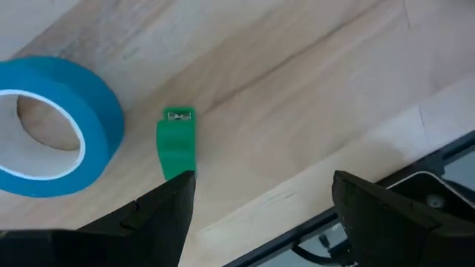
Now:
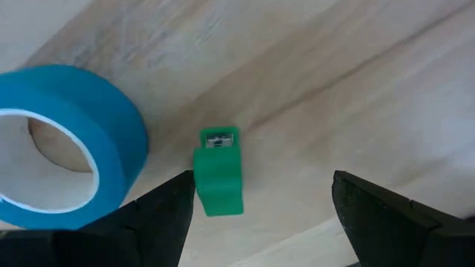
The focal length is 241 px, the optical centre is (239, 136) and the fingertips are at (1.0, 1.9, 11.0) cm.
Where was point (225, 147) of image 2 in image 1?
[184, 121]
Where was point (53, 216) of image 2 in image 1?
[42, 183]
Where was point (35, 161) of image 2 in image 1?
[24, 140]
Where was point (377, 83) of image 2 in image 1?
[309, 68]
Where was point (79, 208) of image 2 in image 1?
[66, 175]
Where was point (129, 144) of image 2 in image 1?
[110, 122]
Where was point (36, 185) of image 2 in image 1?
[27, 159]
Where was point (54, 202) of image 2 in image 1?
[43, 171]
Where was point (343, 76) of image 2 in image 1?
[282, 63]
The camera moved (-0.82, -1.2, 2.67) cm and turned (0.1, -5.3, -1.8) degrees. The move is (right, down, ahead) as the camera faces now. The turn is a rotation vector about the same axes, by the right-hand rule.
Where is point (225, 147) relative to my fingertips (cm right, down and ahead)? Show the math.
In image 1: (184, 121)
Lens distortion: small
Corrected for the turn = (184, 121) rotated by (-0.1, 5.3, 1.8) degrees = (208, 120)
Shift in y = 120 - 147 = -27 px
Pixels from centre = 120 - 136 = -16 px
Depth = (focal length × move down - pixels from centre × move ahead) / shift = (241 × (-1.2) - (-16) × 2.67) / (-27) = (-289.2 - (-42.72)) / (-27) = -246.48 / (-27) = 9.1 cm
Right of the camera = (x - centre x) × depth / focal length = (225 - 239) × 9.1 / 241 = -0.5 cm
Down from the camera = (y - centre y) × depth / focal length = (147 - 136) × 9.1 / 241 = 0.4 cm
Offset = (right, down, depth) - fingertips = (-0.5, 0.4, 9.1) - (1.0, 1.9, 11.0) = (-1.5, -1.5, -1.9) cm
Between the fingers? no
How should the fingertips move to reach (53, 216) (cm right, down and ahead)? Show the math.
In image 1: (42, 183)
Lens distortion: small
Corrected for the turn = (42, 183) rotated by (-0.1, 5.3, 1.8) degrees = (75, 175)
Shift in y = 175 - 216 = -41 px
Pixels from centre = 175 - 136 = 39 px
Depth = (focal length × move down - pixels from centre × move ahead) / shift = (241 × (-1.2) - 39 × 2.67) / (-41) = (-289.2 - 104.13) / (-41) = -393.33 / (-41) = 9.6 cm
Right of the camera ≈ -7.5 cm
Down from the camera ≈ 3.3 cm
Offset = (right, down, depth) - fingertips = (-7.5, 3.3, 9.6) - (1.0, 1.9, 11.0) = (-8.5, 1.4, -1.4) cm
Between the fingers? no
